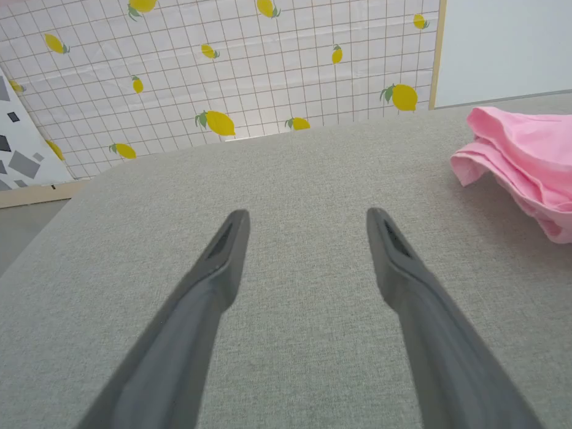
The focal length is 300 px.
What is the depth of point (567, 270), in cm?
20.5
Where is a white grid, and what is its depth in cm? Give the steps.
Location: (273, 81)
Opposite edges: (23, 94), (437, 11)
Size in pixels = √((437 − 23)² + (94 − 11)²) = 422 px
Actual size ≈ 123.0 cm
Depth = focal length × actual size ÷ size in pixels = 300 × 123.0 ÷ 422 = 87.4 cm
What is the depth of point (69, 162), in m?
1.024
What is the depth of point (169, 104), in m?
0.922
